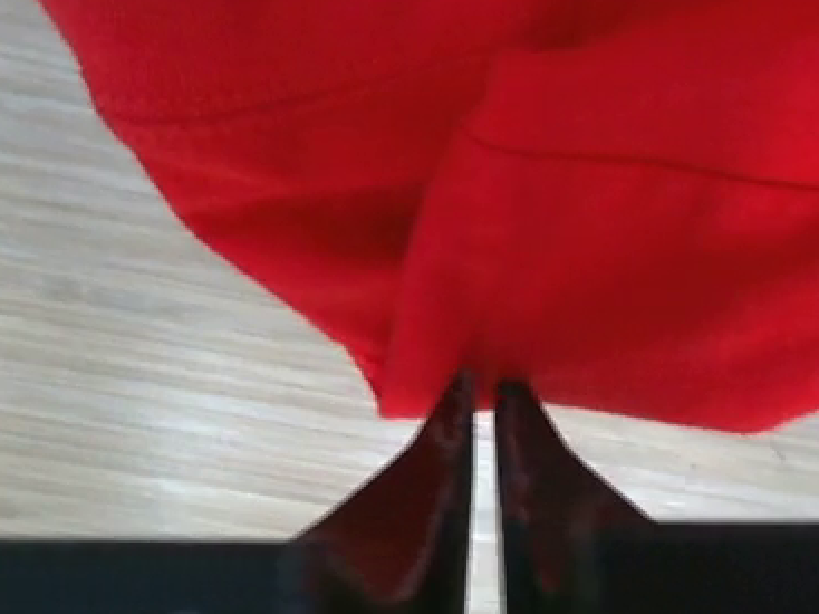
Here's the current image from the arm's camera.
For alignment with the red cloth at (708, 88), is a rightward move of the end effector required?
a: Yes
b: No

a: Yes

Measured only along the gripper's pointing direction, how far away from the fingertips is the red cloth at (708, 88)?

1.7 cm

